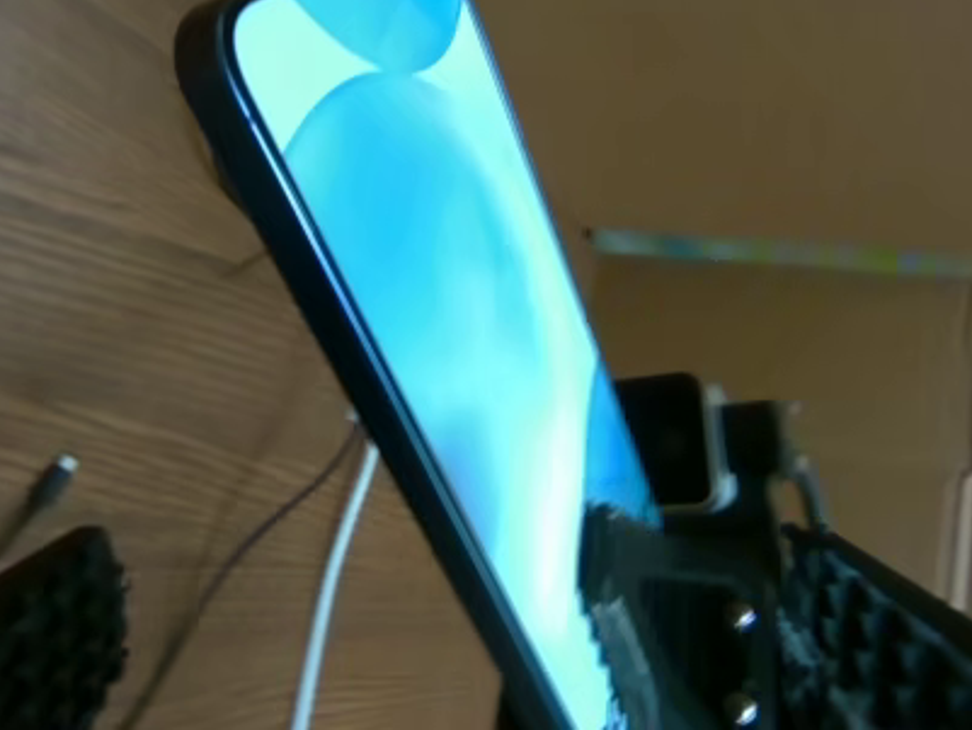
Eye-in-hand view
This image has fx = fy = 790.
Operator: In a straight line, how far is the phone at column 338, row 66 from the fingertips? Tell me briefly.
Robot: Measured at the fingertips, my distance to the phone at column 338, row 66 is 0.067 m.
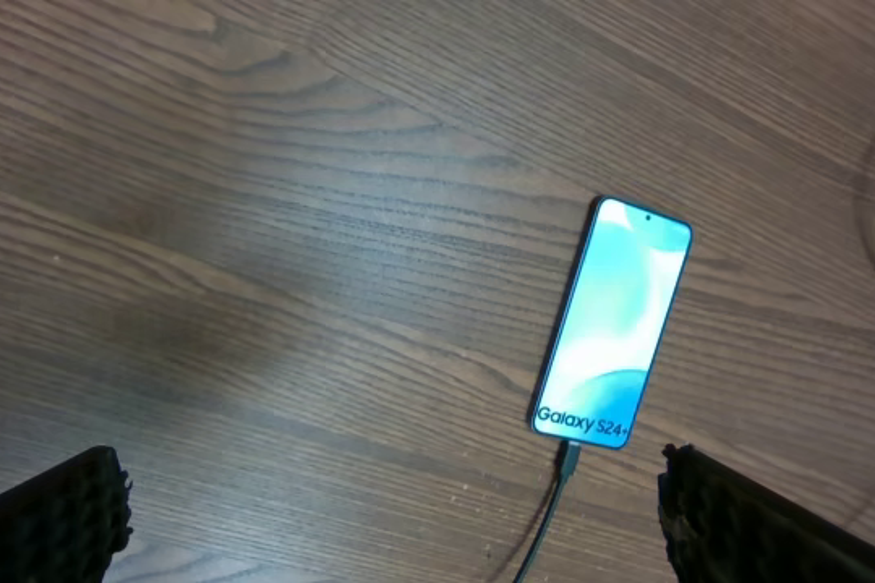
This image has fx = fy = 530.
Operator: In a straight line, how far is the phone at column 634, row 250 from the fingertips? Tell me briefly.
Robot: Measured at the fingertips, my distance to the phone at column 634, row 250 is 0.298 m.
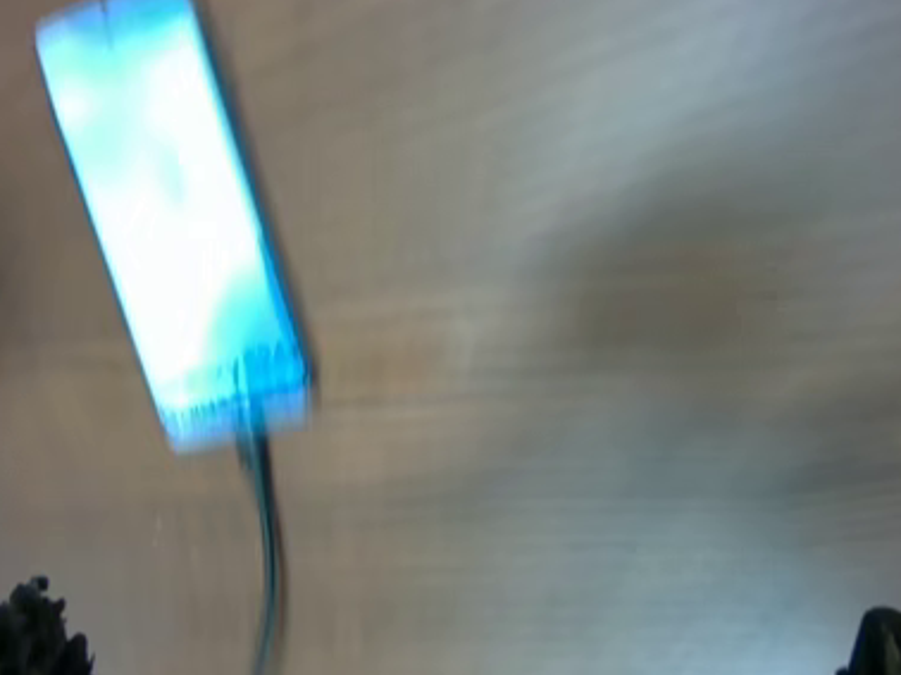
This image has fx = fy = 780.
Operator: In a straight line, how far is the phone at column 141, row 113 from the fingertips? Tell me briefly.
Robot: Measured at the fingertips, my distance to the phone at column 141, row 113 is 0.282 m.
